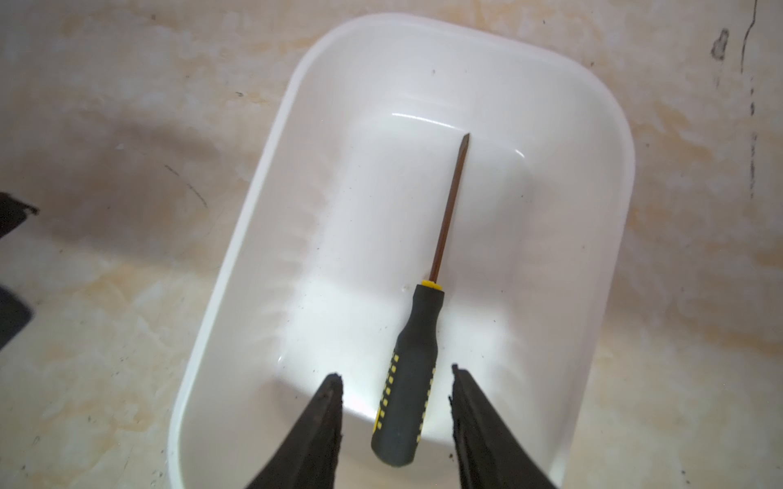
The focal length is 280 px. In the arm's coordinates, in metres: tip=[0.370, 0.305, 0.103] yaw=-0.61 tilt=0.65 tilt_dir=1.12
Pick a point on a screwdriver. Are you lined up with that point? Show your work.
Screwdriver: at (398, 426)
Going straight down, the gripper lands at: (405, 352)
Error right in the image ~ -0.004 m
Error up in the image ~ -0.036 m
Image right, in the arm's axes = (cos(yaw), sin(yaw)) = (cos(-0.61), sin(-0.61)) = (0.820, -0.573)
Image up, in the arm's axes = (-sin(yaw), cos(yaw)) = (0.573, 0.820)
Move = error right * image right + error up * image up = -0.004 * (0.820, -0.573) + (-0.036) * (0.573, 0.820) = (-0.024, -0.027) m
New position = tip + move = (0.370, 0.305) + (-0.024, -0.027) = (0.346, 0.278) m
Length of the move = sqrt((-0.024)**2 + (-0.027)**2) = 0.036 m
Lined up (within 0.02 m)? 0.036 >= 0.02, so no
